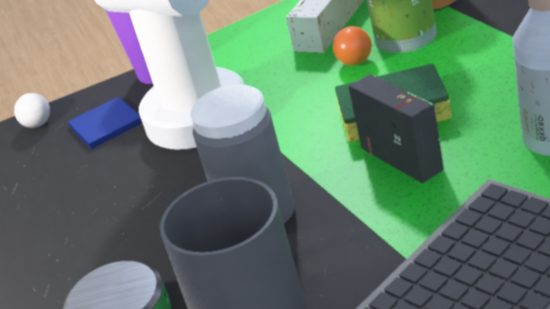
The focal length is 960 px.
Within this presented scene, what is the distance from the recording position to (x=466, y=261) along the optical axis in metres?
0.762

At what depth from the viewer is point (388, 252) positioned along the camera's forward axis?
812 mm

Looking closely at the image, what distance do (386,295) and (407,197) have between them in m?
0.142

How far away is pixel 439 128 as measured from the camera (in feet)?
3.086

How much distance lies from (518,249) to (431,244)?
68 mm

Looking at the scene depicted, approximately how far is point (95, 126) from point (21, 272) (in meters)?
0.229

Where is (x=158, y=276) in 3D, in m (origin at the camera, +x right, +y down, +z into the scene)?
(-0.097, 0.101, 0.800)

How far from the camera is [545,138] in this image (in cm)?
86.1

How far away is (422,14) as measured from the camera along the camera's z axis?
3.458 ft

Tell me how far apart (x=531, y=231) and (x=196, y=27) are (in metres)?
0.392

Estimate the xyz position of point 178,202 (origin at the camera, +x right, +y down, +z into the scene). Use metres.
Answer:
(-0.074, 0.037, 0.744)

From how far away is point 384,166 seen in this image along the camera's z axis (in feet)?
2.983

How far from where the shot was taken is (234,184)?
2.471ft

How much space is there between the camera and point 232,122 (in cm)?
79.5

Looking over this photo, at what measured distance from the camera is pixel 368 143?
92.2 centimetres

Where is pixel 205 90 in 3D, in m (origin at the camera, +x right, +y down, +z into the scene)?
(-0.072, -0.067, 0.999)
